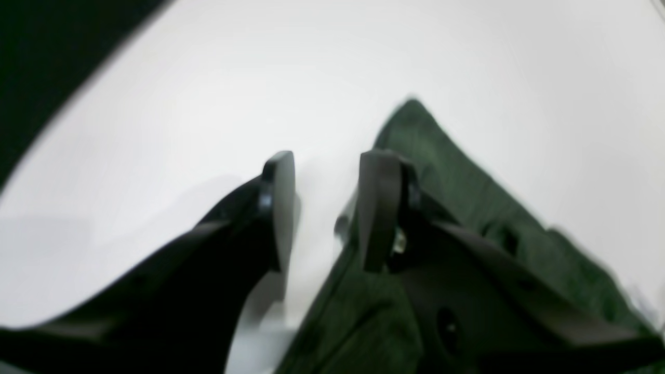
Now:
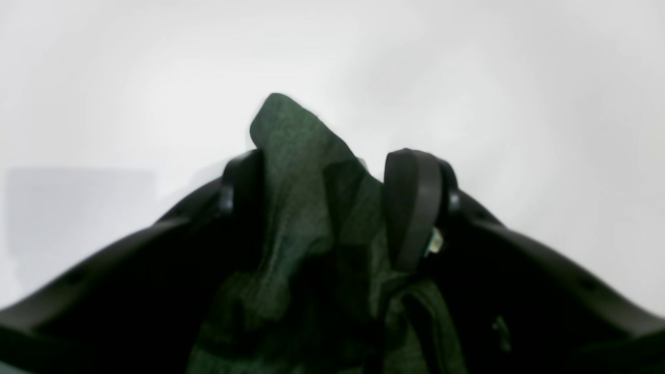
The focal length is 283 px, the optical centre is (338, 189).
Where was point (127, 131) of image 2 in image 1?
[354, 102]
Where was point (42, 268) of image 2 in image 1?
[301, 163]
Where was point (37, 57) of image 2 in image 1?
[319, 55]
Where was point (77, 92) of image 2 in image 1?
[334, 76]
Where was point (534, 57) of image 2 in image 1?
[565, 112]
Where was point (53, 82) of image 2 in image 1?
[324, 69]
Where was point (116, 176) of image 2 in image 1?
[345, 124]
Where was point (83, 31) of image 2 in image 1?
[341, 48]
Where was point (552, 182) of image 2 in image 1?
[578, 192]
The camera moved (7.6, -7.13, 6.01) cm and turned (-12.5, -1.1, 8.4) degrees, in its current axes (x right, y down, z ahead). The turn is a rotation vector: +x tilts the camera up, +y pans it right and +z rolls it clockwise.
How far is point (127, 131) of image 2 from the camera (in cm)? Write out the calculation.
Match in image 1: (354, 102)
Lens distortion: small
Corrected for the turn = (354, 102) rotated by (12.5, 1.1, -8.4) degrees = (342, 26)
Parallax in x = 342 - 127 = 215 px
Pixels from centre = 342 - 338 = 4 px
Depth = (focal length * move right - pixels from centre * move ahead) / parallax = (283 * 7.6 - 4 * 6.01) / 215 = (2150.8 - 24.04) / 215 = 2126.76 / 215 = 9.9 cm
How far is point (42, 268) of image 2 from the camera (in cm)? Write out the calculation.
Match in image 1: (301, 163)
Lens distortion: too large to triangulate
Depth: about 9.1 cm
